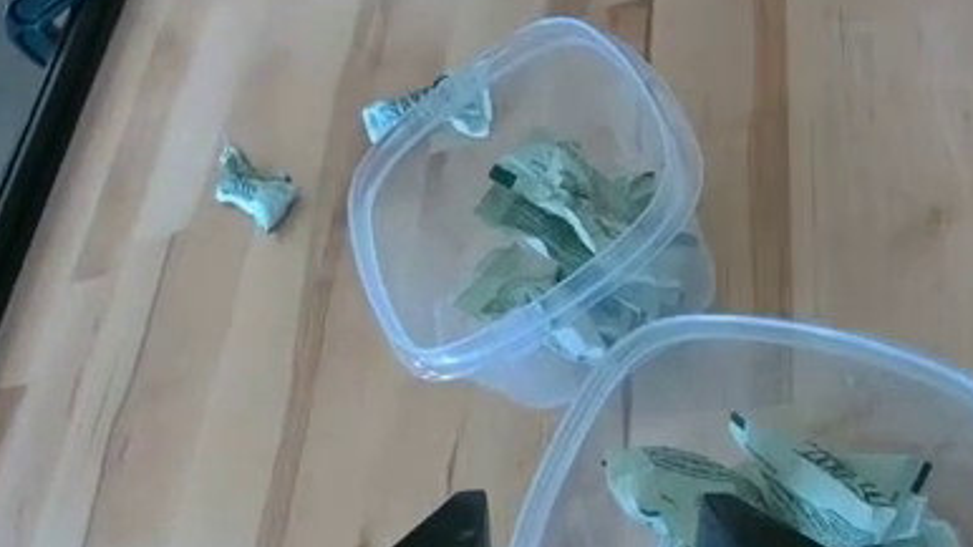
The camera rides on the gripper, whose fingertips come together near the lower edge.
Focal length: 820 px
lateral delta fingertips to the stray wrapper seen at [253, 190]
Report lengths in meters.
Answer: 0.121 meters to the left
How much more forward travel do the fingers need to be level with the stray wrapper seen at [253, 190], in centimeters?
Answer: around 24.5 centimeters
